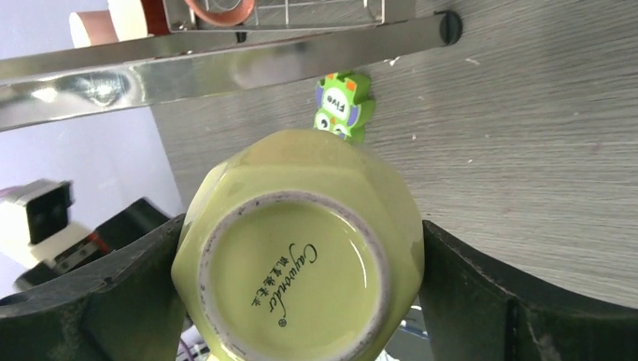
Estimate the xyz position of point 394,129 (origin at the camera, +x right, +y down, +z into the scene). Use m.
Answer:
(0.063, -0.043, 0.338)

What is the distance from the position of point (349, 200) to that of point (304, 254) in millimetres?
17

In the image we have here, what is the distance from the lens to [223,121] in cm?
55.7

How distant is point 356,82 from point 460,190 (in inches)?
4.67

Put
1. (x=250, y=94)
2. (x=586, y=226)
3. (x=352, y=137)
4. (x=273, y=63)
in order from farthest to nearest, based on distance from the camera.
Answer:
1. (x=250, y=94)
2. (x=352, y=137)
3. (x=586, y=226)
4. (x=273, y=63)

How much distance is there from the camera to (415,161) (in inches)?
13.12

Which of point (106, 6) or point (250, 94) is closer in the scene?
point (250, 94)

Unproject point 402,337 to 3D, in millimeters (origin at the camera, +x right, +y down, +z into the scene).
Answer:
(85, 161, 417)

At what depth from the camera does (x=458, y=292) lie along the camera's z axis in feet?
0.32

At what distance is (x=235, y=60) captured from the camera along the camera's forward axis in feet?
0.60

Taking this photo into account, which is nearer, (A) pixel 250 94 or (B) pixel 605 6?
(B) pixel 605 6

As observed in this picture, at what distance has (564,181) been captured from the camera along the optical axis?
251 millimetres

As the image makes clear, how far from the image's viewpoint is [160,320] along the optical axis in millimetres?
103

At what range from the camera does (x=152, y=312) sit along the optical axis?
0.10 metres

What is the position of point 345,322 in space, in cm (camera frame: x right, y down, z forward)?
(0.6, 3.4, 9.6)

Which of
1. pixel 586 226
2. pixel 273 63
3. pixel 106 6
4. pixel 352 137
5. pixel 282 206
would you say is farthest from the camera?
pixel 106 6

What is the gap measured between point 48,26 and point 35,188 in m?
0.57

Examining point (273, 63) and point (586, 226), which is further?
point (586, 226)

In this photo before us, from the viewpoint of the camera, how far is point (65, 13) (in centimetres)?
74.0

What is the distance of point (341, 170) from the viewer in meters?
0.10

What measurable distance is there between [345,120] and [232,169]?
257mm

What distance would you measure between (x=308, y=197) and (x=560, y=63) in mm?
209

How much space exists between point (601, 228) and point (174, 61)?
25.7 centimetres
